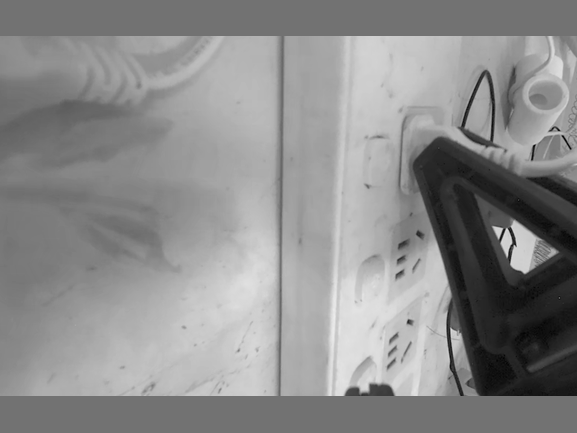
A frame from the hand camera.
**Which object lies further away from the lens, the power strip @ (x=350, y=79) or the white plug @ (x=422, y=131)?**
the white plug

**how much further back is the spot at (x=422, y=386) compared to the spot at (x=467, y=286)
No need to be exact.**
13 centimetres

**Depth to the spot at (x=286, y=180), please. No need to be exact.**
13 centimetres

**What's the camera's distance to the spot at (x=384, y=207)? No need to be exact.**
13 centimetres

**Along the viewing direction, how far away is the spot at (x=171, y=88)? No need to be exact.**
10 centimetres

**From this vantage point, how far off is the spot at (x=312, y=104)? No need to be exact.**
11 centimetres

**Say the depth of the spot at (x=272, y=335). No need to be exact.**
14 centimetres

